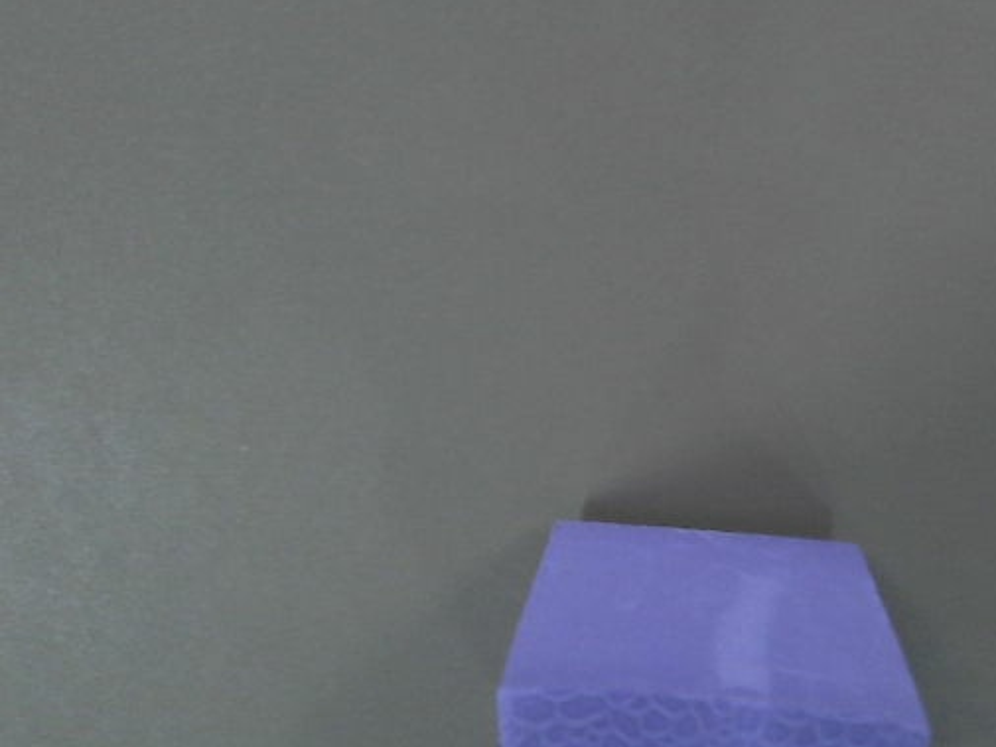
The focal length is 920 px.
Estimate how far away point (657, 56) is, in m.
0.179
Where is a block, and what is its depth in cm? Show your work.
Position in the image: (711, 649)
Edge pixels: (511, 642), (898, 642)
Span in the image = 898 − 511 = 387 px
True span ≈ 5.9 cm
Depth = focal length × true span / span in the image = 920 × 5.9 / 387 = 14.0 cm
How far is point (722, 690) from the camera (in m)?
0.127
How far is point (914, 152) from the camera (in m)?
0.178
